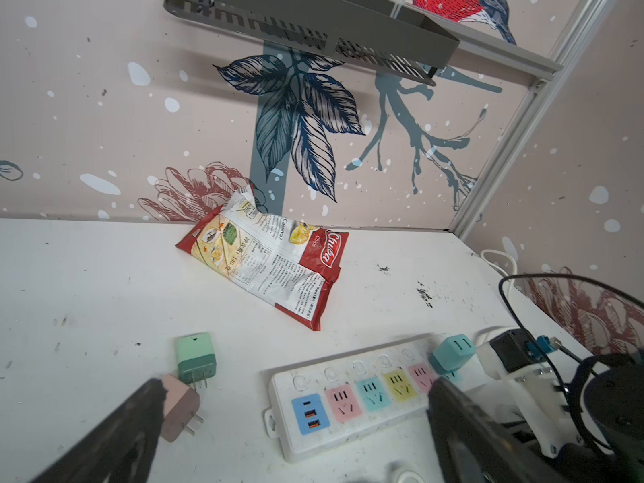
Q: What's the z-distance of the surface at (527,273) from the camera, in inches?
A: 28.8 inches
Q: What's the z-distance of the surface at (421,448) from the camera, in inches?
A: 13.2 inches
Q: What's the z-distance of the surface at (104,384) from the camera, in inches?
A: 10.9 inches
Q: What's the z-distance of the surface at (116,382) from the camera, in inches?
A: 11.2 inches
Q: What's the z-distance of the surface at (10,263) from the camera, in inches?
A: 13.7 inches
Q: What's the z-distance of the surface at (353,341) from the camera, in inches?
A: 16.8 inches
